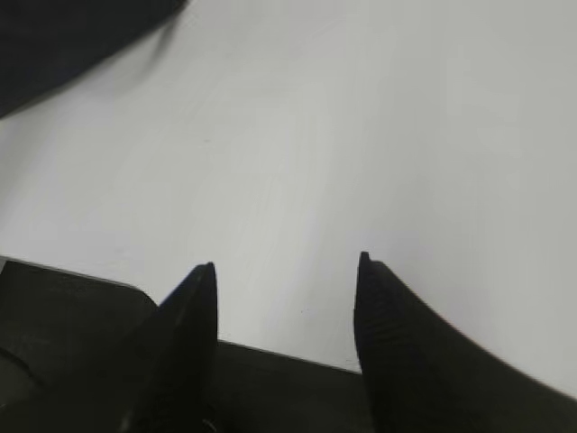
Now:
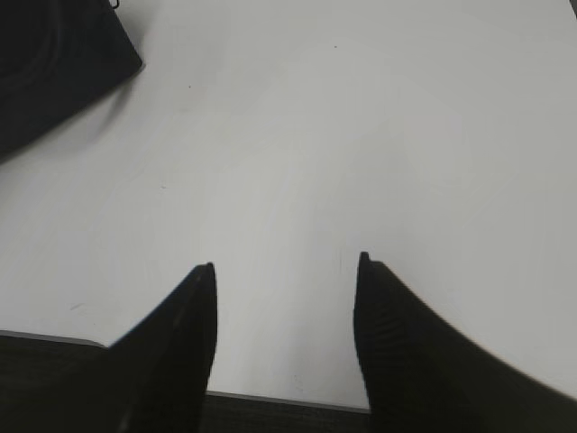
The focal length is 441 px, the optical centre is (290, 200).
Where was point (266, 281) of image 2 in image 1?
[290, 247]
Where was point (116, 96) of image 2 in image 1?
[160, 34]
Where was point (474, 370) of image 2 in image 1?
on the gripper
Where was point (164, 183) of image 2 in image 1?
[202, 135]
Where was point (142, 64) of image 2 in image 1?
[186, 1]
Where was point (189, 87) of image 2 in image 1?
[234, 32]
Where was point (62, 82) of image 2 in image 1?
[108, 20]
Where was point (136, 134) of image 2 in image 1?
[178, 80]
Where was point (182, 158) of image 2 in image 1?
[221, 110]
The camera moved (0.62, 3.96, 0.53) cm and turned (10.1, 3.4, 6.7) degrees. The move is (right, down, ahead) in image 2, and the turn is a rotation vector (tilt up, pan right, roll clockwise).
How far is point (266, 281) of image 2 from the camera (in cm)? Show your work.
In image 1: (290, 247)
Lens distortion: small
With the camera's turn undone = (290, 247) rotated by (-10.1, -3.4, -6.7) degrees = (274, 329)
Parallax in y = 329 − 281 = 48 px
Pixels from centre = 329 − 200 = 129 px
Depth = (focal length × move down − pixels from centre × move ahead) ÷ parallax = (441 × 3.96 − 129 × 0.53) ÷ 48 = (1746.36 − 68.37) ÷ 48 = 1677.99 ÷ 48 = 35.0 cm
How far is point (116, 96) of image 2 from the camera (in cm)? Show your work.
In image 1: (160, 34)
Lens distortion: small
With the camera's turn undone = (160, 34) rotated by (-10.1, -3.4, -6.7) degrees = (124, 133)
Parallax in y = 133 − 96 = 37 px
Pixels from centre = 133 − 200 = -67 px
Depth = (focal length × move down − pixels from centre × move ahead) ÷ parallax = (441 × 3.96 − (-67) × 0.53) ÷ 37 = (1746.36 − (-35.51)) ÷ 37 = 1781.87 ÷ 37 = 48.2 cm
